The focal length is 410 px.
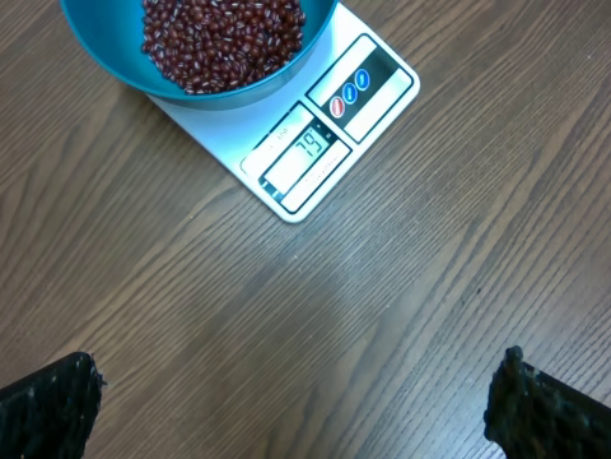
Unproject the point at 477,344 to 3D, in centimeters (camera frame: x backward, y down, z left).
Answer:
(-31.8, 8.9, -13.3)

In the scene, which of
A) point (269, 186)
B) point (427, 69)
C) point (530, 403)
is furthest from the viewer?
point (427, 69)

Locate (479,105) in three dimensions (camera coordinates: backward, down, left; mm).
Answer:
(-334, -100, -140)

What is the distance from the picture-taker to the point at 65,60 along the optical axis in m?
0.337

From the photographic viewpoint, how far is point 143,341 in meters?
0.317

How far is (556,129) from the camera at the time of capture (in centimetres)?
33.2

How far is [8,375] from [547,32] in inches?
20.11

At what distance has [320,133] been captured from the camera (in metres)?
0.313

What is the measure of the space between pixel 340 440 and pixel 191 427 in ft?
0.373

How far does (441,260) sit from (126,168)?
0.851 feet

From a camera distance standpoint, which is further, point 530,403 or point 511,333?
point 511,333

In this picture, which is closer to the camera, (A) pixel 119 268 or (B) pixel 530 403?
(B) pixel 530 403

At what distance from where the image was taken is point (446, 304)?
321mm

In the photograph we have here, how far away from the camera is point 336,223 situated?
32.5cm

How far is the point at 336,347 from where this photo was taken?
0.317 metres

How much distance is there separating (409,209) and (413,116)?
7.5cm

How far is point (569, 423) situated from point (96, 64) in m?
0.384

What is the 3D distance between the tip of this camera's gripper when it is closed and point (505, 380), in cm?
4.6

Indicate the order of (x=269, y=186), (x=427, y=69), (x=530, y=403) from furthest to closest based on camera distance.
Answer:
1. (x=427, y=69)
2. (x=269, y=186)
3. (x=530, y=403)

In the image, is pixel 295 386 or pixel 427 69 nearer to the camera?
pixel 295 386

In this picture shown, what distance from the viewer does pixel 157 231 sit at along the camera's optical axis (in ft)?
1.064

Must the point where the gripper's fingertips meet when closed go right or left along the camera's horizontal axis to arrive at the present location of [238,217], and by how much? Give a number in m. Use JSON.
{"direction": "left", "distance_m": 0.051}

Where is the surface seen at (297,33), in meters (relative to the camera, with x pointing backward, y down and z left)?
(-0.290, -0.137, 0.006)

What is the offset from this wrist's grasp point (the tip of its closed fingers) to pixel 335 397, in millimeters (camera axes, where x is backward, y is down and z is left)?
(-219, 94, -25)

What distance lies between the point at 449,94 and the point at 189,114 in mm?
207

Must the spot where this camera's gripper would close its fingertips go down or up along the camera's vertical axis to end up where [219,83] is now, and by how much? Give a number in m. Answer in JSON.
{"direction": "up", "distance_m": 0.135}

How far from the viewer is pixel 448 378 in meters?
0.316
